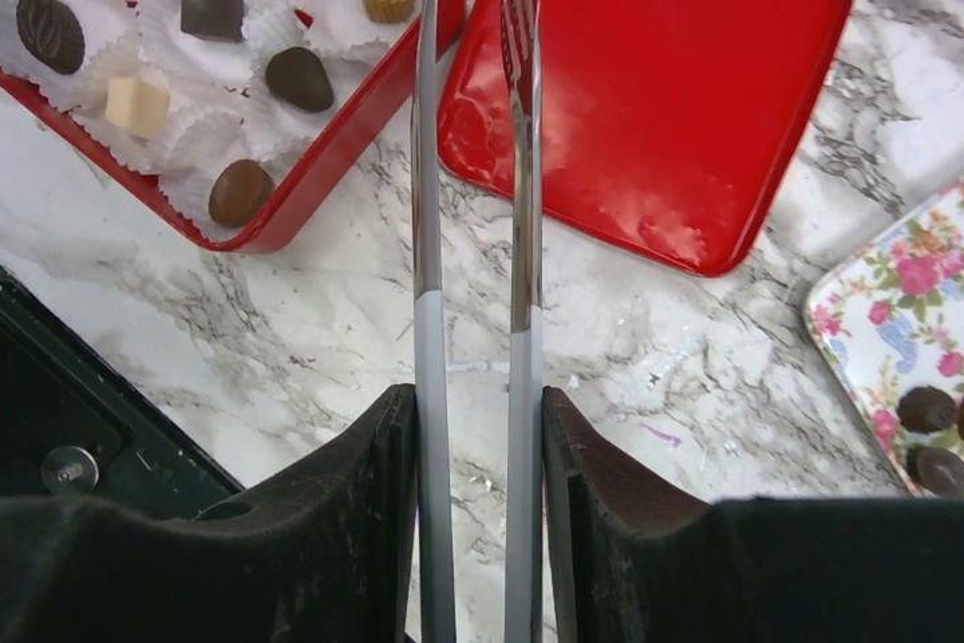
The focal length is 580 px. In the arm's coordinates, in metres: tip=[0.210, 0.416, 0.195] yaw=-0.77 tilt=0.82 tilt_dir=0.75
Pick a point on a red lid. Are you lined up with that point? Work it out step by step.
Red lid: at (680, 81)
Going straight down, the gripper lands at: (477, 342)
Gap right in the picture ≈ 0.112 m
Gap up in the picture ≈ 0.142 m
Picture right, in the arm's axes = (cos(yaw), sin(yaw)) = (cos(-0.77), sin(-0.77)) = (0.718, -0.696)
Picture up, in the arm's axes = (-sin(yaw), cos(yaw)) = (0.696, 0.718)
Move = gap right × picture right + gap up × picture up = 0.112 × (0.718, -0.696) + 0.142 × (0.696, 0.718) = (0.179, 0.024) m
New position = tip + move = (0.210, 0.416) + (0.179, 0.024) = (0.389, 0.440) m
Distance to move = √(0.179² + 0.024²) = 0.181 m
Lined up (within 0.02 m)? 0.181 ≥ 0.02, so no
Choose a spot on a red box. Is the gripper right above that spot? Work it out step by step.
Red box: at (374, 103)
Going straight down, the gripper lands at: (477, 342)
Gap right in the picture ≈ -0.048 m
Gap up in the picture ≈ 0.118 m
Picture right, in the arm's axes = (cos(yaw), sin(yaw)) = (cos(-0.77), sin(-0.77)) = (0.718, -0.696)
Picture up, in the arm's axes = (-sin(yaw), cos(yaw)) = (0.696, 0.718)
Move = gap right × picture right + gap up × picture up = -0.048 × (0.718, -0.696) + 0.118 × (0.696, 0.718) = (0.048, 0.118) m
New position = tip + move = (0.210, 0.416) + (0.048, 0.118) = (0.258, 0.534) m
Distance to move = √(0.048² + 0.118²) = 0.127 m
Lined up (within 0.02 m)? 0.127 ≥ 0.02, so no
